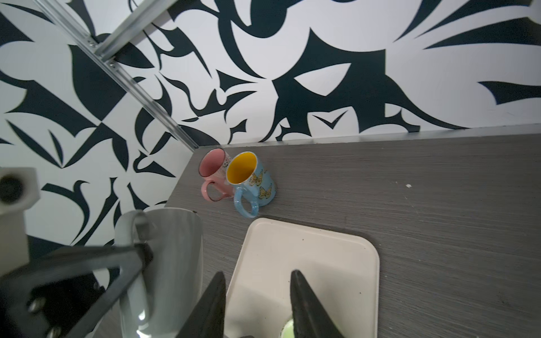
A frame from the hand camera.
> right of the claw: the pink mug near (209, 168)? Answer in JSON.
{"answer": false}
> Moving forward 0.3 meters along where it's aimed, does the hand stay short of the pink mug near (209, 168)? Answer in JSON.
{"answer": true}
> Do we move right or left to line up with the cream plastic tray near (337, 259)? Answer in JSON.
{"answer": "right"}
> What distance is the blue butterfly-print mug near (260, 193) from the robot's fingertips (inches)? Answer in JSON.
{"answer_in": 13.7}
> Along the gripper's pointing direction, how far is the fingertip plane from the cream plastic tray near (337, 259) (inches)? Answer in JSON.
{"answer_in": 7.1}
